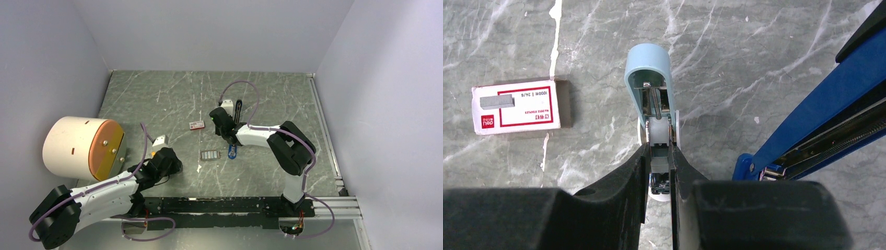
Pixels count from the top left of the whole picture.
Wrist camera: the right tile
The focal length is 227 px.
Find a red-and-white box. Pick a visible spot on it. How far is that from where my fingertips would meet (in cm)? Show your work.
Where the fingertips would meet: pixel (659, 152), depth ≈ 14.9 cm
Red-and-white box: pixel (516, 107), depth ≈ 16.7 cm
Forward = object depth - fingertip depth = 16.7 - 14.9 = 1.8 cm
Right of the fingertips ≈ -10.7 cm
Down from the fingertips ≈ -3.1 cm
Straight-line distance = √(forward² + right² + down²) = √(1.8² + (-10.7)² + (-3.1)²) = 11.3 cm
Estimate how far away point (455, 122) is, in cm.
18.9
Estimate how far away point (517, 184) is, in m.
0.184
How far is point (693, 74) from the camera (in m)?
0.171
